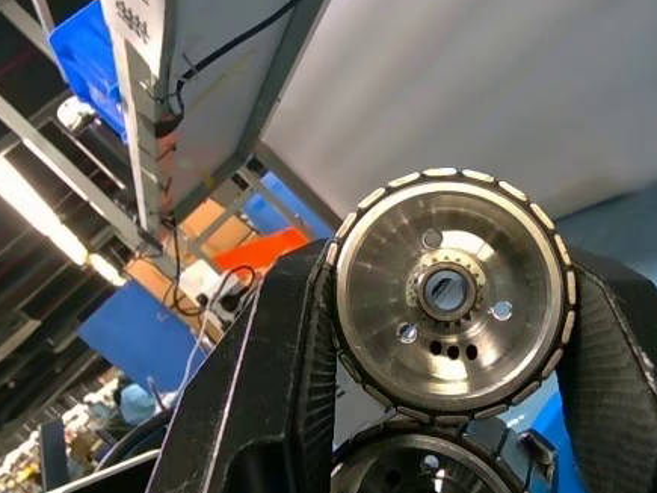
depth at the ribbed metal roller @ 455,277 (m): 0.092
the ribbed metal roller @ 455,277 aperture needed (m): 0.035
